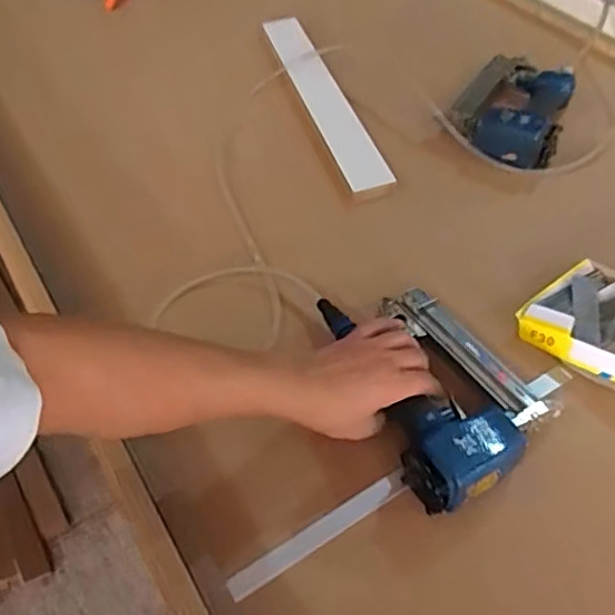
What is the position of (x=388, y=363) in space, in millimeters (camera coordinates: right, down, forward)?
(76, 53, 611)

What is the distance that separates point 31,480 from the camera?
1.57 meters

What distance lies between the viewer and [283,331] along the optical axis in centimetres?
77.1

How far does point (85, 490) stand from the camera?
157.8 cm

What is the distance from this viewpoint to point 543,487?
24.03 inches

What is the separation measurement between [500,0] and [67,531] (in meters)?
1.46

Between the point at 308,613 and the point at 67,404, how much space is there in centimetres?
28.3

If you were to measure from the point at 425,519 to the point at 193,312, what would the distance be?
14.50 inches

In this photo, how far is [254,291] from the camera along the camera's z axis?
0.79 metres

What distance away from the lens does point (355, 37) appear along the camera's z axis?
1.51 m

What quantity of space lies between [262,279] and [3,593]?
1.12 meters

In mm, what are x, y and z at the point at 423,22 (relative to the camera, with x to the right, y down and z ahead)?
(236, -578, 1325)

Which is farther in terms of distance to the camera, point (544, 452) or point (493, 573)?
point (544, 452)

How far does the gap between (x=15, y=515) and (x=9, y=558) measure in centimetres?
9.8

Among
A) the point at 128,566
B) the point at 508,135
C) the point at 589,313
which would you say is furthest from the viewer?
the point at 128,566

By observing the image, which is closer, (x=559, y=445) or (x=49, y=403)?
(x=49, y=403)

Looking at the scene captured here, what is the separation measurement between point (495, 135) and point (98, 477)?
122.8 centimetres

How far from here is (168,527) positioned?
0.58 meters

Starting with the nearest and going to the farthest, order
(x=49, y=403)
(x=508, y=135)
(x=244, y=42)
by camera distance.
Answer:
(x=49, y=403) < (x=508, y=135) < (x=244, y=42)

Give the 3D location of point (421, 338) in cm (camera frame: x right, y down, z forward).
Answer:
(12.4, 3.3, 70.6)

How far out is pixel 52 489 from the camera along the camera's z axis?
157.3cm

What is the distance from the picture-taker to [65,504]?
1560mm

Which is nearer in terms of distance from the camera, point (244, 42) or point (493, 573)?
point (493, 573)
